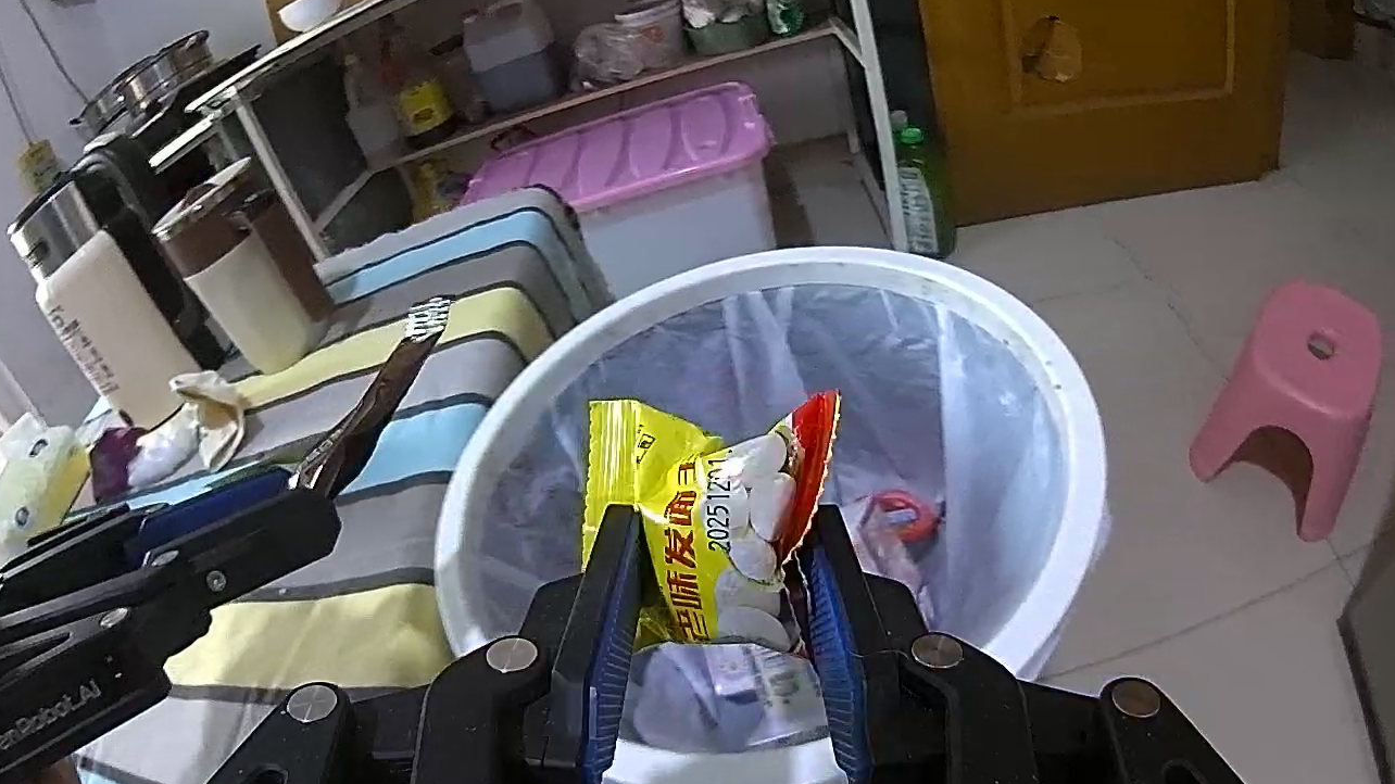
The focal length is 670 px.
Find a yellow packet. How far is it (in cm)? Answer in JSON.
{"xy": [723, 510], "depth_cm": 10.6}
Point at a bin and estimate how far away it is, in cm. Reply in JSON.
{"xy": [965, 402], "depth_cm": 27.6}
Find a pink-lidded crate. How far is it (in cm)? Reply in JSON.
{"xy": [668, 191], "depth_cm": 93.8}
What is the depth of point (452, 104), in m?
1.224
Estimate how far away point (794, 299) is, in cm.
32.2
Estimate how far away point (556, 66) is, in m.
1.184
